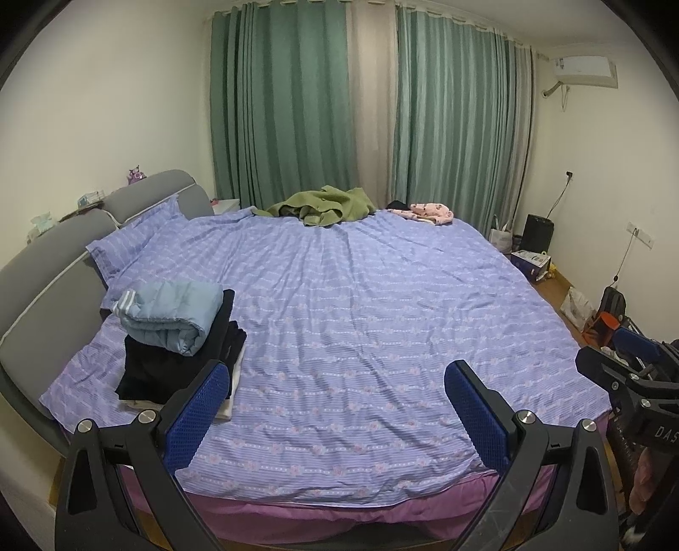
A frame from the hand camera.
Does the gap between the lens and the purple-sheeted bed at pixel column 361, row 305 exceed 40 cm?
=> Yes.
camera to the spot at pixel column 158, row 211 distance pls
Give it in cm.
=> About 113.6 cm.
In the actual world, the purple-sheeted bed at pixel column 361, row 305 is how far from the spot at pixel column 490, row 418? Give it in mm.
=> About 775 mm.
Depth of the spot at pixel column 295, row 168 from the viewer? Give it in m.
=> About 2.302 m.
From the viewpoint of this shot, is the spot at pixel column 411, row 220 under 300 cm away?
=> Yes.
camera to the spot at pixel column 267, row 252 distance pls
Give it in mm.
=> About 1168 mm.
